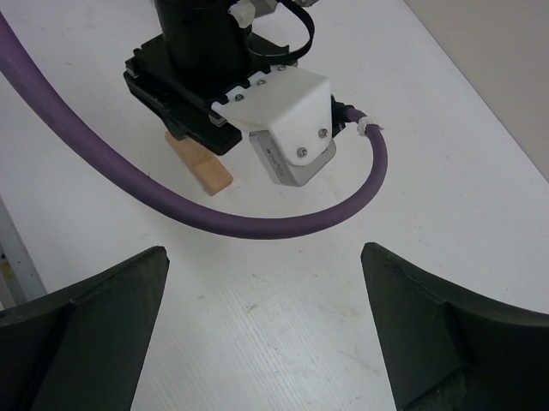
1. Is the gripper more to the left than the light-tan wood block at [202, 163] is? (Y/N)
N
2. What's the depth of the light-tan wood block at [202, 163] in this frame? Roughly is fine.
38 centimeters
